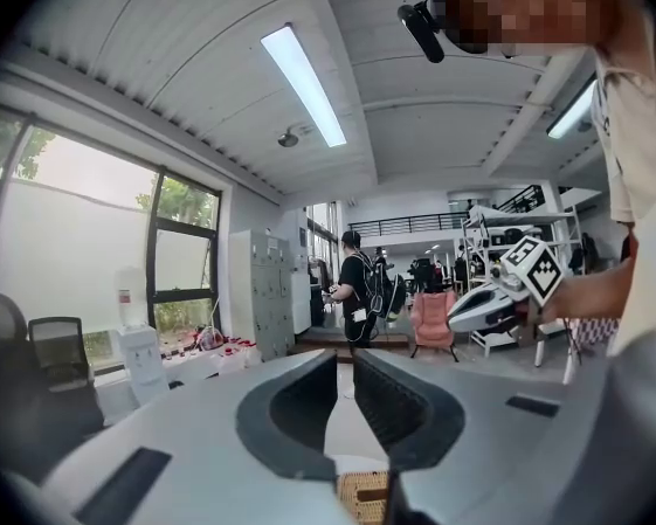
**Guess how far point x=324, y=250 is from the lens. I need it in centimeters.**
509.9

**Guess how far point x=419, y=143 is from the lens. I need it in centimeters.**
199.0

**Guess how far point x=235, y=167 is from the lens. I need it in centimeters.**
230.6

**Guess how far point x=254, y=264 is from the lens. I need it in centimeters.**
217.5

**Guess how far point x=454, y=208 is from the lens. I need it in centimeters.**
440.7

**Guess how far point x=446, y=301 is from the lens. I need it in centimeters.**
211.6

